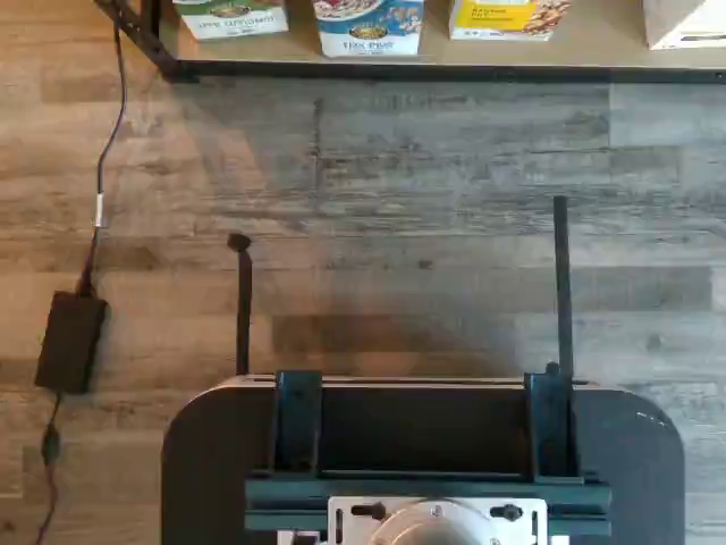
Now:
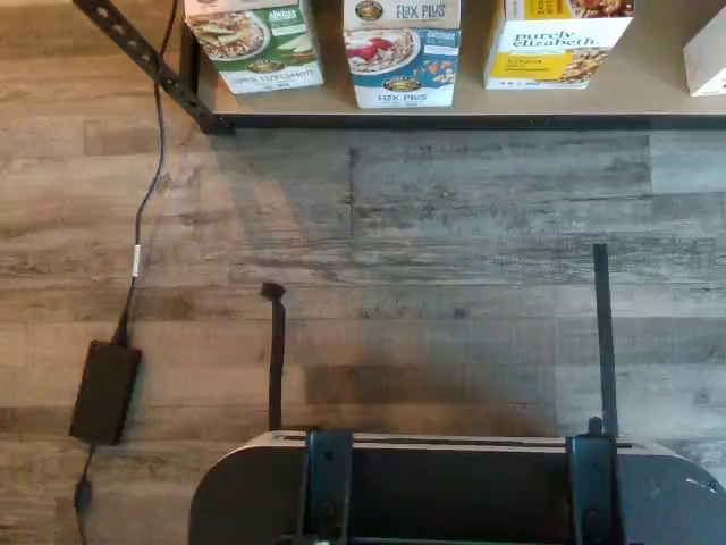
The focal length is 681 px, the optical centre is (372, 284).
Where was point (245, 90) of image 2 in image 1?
[208, 35]
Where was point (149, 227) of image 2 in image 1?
[111, 177]
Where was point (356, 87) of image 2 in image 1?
[322, 34]
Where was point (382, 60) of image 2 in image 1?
[348, 6]
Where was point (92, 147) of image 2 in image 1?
[50, 93]
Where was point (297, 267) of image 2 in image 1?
[263, 218]
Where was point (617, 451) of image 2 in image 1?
[573, 387]
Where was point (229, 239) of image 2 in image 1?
[194, 189]
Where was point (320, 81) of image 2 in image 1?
[284, 27]
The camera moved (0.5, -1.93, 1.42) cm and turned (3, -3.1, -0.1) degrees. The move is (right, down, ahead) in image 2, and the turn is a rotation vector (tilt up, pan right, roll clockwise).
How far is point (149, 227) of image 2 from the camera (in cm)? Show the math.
In image 1: (111, 177)
Lens distortion: small
With the camera's turn undone = (111, 177) rotated by (-3, 3.1, 0.1) degrees = (154, 215)
Shift in y = 215 − 227 = -12 px
Pixels from centre = 215 − 284 = -69 px
Depth = (focal length × move down − pixels from centre × move ahead) ÷ shift = (681 × (-1.93) − (-69) × 1.42) ÷ (-12) = (-1314.33 − (-97.98)) ÷ (-12) = -1216.35 ÷ (-12) = 101.4 cm
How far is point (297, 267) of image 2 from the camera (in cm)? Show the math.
In image 1: (263, 218)
Lens distortion: small
With the camera's turn undone = (263, 218) rotated by (-3, 3.1, 0.1) degrees = (301, 254)
Shift in y = 254 − 267 = -13 px
Pixels from centre = 254 − 284 = -30 px
Depth = (focal length × move down − pixels from centre × move ahead) ÷ shift = (681 × (-1.93) − (-30) × 1.42) ÷ (-13) = (-1314.33 − (-42.6)) ÷ (-13) = -1271.73 ÷ (-13) = 97.8 cm
